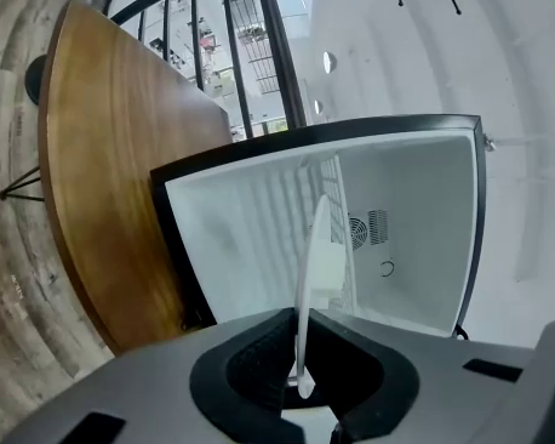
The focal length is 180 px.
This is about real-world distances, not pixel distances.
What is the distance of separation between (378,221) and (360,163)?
5.97 inches

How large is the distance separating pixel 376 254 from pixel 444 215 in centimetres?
21.2

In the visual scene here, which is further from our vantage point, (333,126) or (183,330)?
(183,330)

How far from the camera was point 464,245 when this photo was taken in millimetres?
209

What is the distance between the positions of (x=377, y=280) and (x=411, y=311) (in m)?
0.13

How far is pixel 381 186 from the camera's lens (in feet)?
1.30

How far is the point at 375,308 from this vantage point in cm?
38.0

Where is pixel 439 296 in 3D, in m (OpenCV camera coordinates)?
(0.329, 0.155, 0.278)

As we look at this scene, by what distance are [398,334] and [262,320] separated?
0.07m

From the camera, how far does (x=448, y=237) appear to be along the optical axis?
0.24m

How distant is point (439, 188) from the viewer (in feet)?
0.81

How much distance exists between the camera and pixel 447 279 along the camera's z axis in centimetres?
25.3

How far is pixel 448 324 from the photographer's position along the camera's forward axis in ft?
0.80

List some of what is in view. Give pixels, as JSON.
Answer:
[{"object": "plate", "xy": [315, 278]}, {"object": "round wooden table", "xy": [104, 181]}]

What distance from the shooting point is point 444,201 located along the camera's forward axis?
0.798 ft

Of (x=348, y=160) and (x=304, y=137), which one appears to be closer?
(x=304, y=137)

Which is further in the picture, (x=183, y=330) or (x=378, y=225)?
(x=378, y=225)

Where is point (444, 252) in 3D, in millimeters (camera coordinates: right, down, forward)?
(309, 58, 261)
